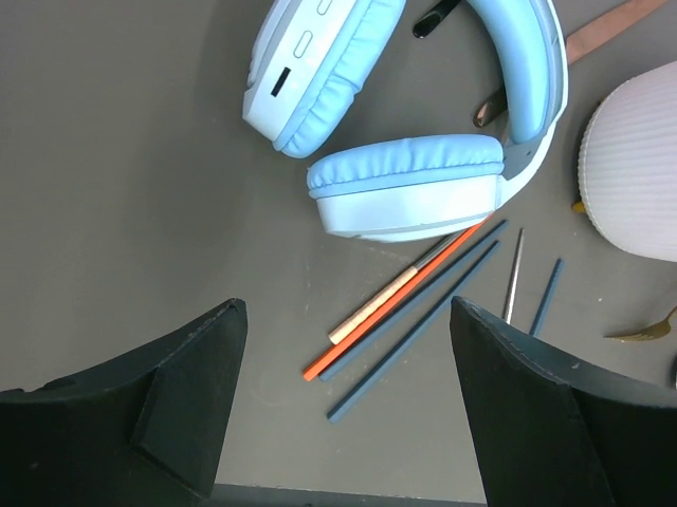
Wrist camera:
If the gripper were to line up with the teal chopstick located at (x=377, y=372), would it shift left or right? Right
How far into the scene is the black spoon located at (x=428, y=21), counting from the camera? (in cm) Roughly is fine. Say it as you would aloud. Twenty-nine centimetres
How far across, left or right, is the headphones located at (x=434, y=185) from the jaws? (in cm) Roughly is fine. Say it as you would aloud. Four centimetres right
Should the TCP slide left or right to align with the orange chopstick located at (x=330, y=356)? Left
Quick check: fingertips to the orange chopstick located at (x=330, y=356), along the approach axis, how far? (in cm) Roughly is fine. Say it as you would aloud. Five centimetres
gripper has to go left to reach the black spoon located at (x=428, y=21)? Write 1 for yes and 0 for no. 0
